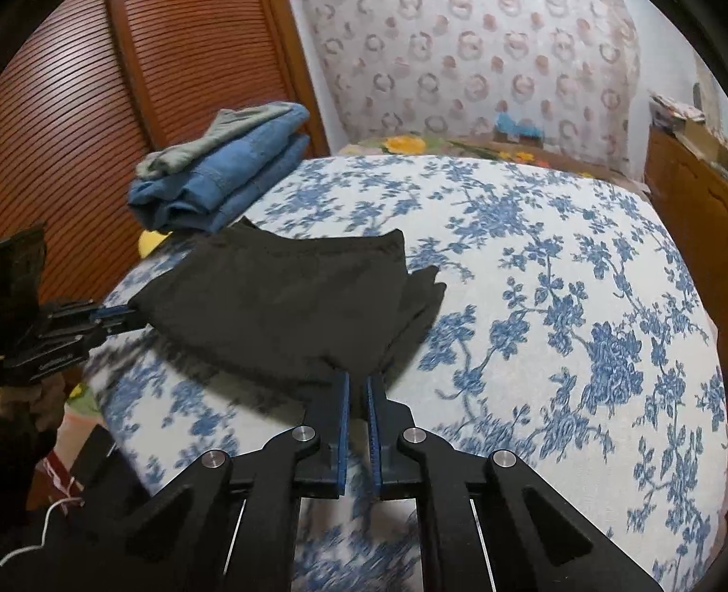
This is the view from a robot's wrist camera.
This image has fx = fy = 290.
- bed in frame: Yes
